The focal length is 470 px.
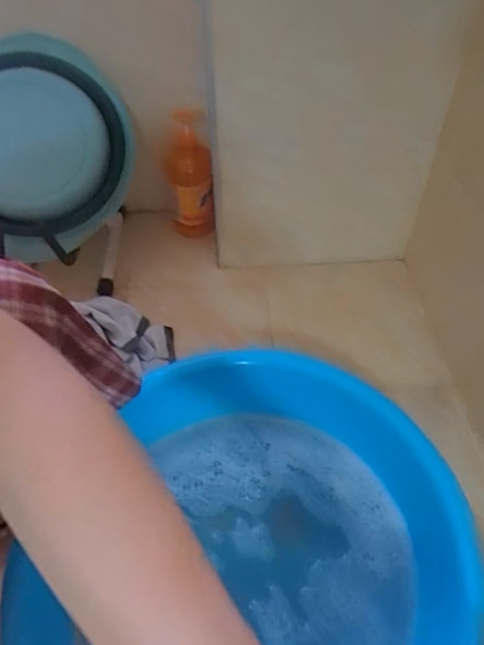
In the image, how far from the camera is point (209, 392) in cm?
69.6

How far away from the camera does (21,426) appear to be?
0.706 ft

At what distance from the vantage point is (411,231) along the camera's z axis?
111.4 centimetres

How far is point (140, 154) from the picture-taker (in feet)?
3.441

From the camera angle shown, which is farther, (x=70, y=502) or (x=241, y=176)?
(x=241, y=176)

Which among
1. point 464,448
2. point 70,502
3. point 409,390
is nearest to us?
point 70,502

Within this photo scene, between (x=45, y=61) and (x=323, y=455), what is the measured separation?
34.35 inches

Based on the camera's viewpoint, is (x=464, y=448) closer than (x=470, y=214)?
Yes

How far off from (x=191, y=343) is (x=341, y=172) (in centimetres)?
46.8

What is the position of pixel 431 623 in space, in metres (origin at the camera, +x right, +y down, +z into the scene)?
(0.212, 0.337, 0.526)

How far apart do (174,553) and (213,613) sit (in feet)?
0.100

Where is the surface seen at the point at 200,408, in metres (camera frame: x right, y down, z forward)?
(-0.061, 0.126, 0.694)

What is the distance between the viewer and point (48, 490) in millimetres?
215

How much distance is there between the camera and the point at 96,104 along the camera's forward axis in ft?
2.876

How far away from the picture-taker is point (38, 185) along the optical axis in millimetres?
925

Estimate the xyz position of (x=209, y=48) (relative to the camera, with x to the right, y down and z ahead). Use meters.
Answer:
(-0.054, -0.458, 0.785)

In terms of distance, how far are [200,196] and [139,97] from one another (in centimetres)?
22.9

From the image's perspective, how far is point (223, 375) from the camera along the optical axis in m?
0.691

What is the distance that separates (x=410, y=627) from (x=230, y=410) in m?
0.343

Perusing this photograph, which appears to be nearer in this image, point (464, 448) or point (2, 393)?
point (2, 393)

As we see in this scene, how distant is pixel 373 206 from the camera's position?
102.9cm

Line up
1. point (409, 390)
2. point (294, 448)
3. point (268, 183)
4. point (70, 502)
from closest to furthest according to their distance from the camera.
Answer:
point (70, 502)
point (294, 448)
point (409, 390)
point (268, 183)

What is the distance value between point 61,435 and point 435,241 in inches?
39.67
